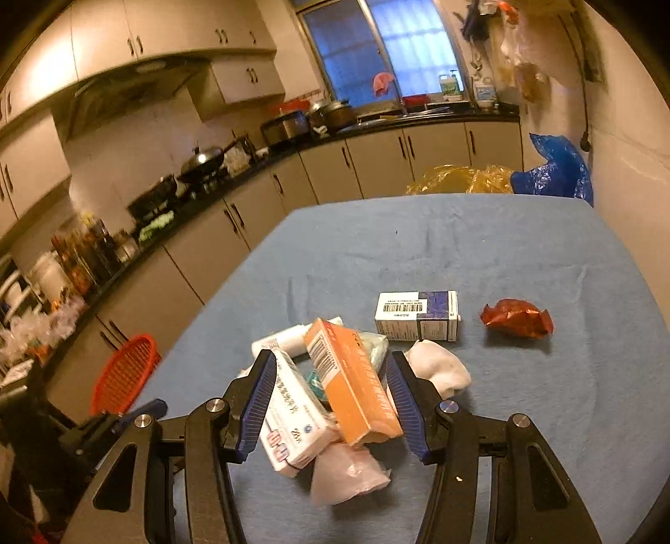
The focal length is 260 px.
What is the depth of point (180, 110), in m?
1.22
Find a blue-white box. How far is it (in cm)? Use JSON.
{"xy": [418, 316], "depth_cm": 21.5}
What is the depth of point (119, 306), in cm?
68.9
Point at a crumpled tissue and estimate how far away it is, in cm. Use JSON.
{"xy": [439, 370], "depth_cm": 15.4}
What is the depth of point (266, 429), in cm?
16.0
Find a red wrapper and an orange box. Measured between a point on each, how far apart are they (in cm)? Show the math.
Red wrapper: pixel (517, 318), depth ≈ 18.1 cm
Orange box: pixel (351, 381), depth ≈ 15.3 cm
Offset across the image ≈ 15.4 cm
Depth offset = 18.1 - 15.3 = 2.8 cm
Straight-line distance = sqrt(offset across the image^2 + depth offset^2) = sqrt(15.4^2 + 2.8^2) = 15.7 cm
